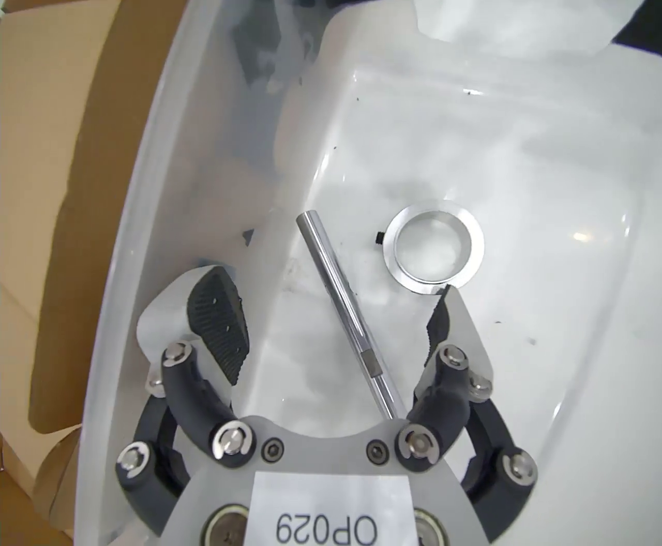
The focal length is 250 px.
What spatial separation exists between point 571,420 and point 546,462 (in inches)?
1.05

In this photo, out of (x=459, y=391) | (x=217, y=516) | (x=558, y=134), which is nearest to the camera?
(x=217, y=516)

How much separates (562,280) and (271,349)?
0.541 feet

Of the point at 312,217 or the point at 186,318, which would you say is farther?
the point at 312,217

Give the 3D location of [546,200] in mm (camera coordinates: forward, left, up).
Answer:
(123, -120, 40)

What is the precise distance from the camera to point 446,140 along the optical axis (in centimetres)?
13.4

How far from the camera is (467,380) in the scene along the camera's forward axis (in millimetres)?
74

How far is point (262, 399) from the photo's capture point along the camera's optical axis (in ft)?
0.51

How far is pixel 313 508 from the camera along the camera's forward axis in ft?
0.16

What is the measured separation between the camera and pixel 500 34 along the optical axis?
0.13m

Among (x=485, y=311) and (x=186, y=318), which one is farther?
(x=485, y=311)

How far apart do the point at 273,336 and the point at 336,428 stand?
6.6 centimetres

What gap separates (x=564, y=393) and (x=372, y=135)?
0.575ft

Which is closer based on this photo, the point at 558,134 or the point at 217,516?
the point at 217,516

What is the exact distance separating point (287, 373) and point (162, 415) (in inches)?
3.37

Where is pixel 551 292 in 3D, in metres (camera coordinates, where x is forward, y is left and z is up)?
(0.122, -0.121, -0.008)

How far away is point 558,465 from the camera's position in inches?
4.68

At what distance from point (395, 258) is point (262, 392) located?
116mm

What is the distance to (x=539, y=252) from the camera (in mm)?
123

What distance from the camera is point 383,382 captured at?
5.48 inches

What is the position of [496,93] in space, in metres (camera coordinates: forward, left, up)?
(0.127, -0.098, 0.102)

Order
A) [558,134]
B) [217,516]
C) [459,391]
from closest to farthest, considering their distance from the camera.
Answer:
[217,516] → [459,391] → [558,134]

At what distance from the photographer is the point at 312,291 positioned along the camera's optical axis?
149 mm
